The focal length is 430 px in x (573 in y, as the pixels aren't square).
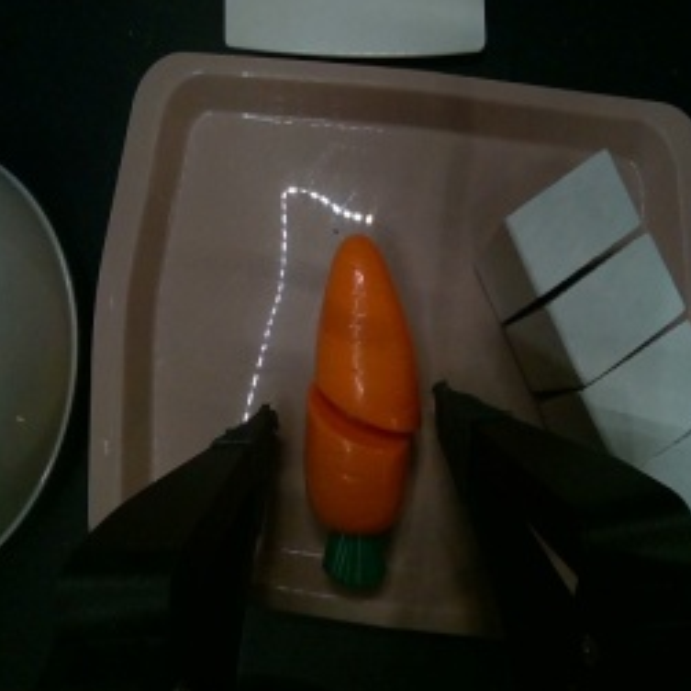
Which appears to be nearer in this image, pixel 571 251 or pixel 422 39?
pixel 571 251

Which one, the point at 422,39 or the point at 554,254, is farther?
the point at 422,39

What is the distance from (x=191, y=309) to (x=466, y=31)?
125 mm

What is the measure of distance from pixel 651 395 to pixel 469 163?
80 millimetres

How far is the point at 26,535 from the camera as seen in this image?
0.148 metres

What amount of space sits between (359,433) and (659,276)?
9.0 centimetres

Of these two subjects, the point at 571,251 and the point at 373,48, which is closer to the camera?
the point at 571,251

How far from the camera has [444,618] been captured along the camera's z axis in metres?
0.138

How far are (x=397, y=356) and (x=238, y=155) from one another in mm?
82

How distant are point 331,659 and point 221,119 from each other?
147 mm

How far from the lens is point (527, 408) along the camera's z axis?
0.483ft

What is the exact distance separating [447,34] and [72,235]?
0.482 ft

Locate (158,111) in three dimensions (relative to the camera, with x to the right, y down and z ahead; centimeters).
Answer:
(-6.4, -6.0, 14.8)

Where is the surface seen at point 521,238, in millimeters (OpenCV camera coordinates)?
(50, -23, 123)

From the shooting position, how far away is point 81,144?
0.519 ft

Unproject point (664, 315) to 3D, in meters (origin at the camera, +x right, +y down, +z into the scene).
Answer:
(0.088, -0.006, 0.117)

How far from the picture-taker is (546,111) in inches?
5.83

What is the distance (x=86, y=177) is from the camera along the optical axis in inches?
6.19

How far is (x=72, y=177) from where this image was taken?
6.20 inches

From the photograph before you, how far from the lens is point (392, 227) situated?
15.2 cm

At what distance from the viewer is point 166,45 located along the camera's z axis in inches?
6.31
